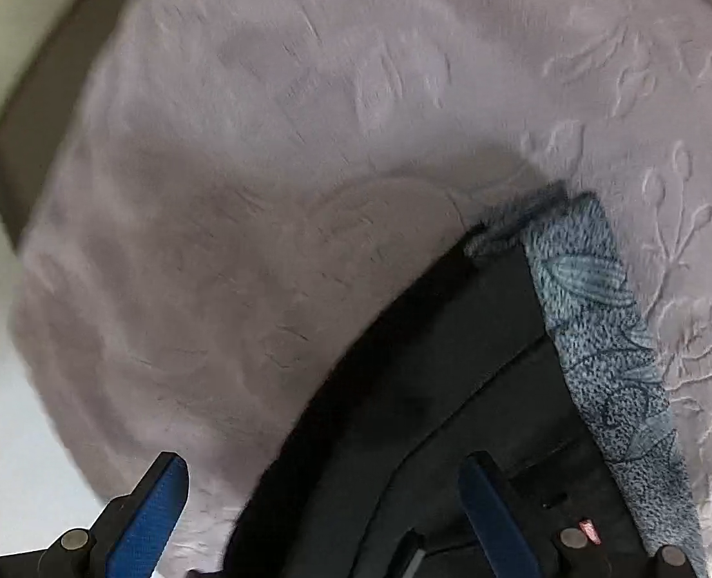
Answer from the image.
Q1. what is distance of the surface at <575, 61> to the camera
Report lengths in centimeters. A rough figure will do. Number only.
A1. 12

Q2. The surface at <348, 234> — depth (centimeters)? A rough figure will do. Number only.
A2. 16

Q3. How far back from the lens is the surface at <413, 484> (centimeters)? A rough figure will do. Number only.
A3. 15

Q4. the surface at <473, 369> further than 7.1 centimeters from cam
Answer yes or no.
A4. yes

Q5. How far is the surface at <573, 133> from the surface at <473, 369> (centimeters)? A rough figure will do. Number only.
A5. 10

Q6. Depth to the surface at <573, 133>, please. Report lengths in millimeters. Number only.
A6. 124

